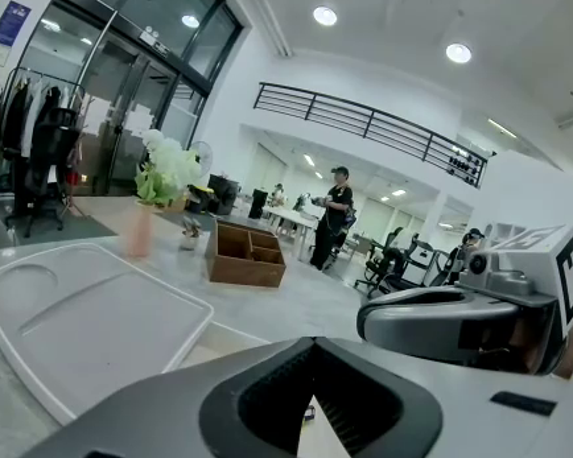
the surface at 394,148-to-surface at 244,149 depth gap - 1.31 m.
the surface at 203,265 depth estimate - 0.53 m.
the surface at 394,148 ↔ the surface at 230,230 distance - 4.62 m.
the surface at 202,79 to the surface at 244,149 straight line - 2.09 m.
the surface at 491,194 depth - 2.89 m.
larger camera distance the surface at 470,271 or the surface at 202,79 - The surface at 202,79.
